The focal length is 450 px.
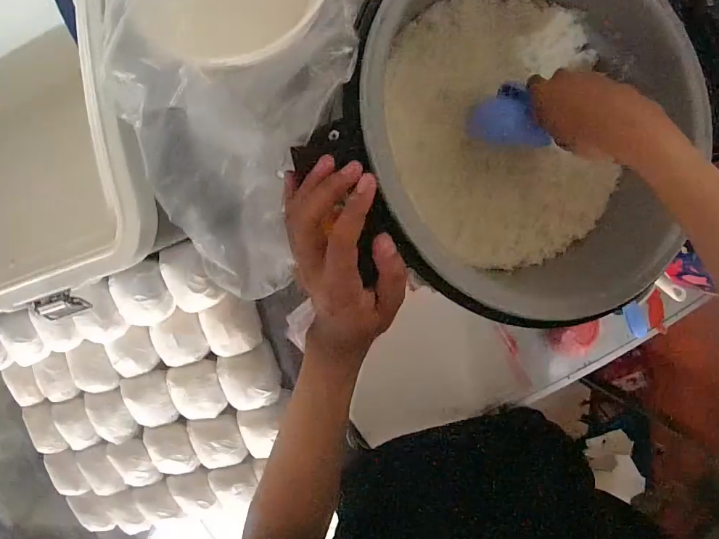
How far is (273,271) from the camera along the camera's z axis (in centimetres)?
32.1

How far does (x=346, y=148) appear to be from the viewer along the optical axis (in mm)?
311

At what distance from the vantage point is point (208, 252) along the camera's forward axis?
325 mm

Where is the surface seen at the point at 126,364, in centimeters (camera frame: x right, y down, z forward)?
(-31.5, 13.7, 53.9)

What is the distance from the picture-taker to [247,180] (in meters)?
0.313

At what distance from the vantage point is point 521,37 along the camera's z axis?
44.3cm

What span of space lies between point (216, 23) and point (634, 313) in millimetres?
672

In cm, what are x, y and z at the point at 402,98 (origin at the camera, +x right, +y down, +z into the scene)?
(4.4, -18.2, 45.1)

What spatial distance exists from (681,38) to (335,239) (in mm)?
387

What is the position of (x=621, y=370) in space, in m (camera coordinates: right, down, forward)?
(0.937, 0.405, 1.412)

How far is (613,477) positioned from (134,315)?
1217 mm

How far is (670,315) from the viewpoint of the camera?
0.717 metres

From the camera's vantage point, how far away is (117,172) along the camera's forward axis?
24.7 centimetres

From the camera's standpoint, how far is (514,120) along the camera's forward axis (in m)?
0.416

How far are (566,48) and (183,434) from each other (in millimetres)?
723

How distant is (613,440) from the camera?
3.451ft

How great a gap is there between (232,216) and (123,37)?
6.60 inches
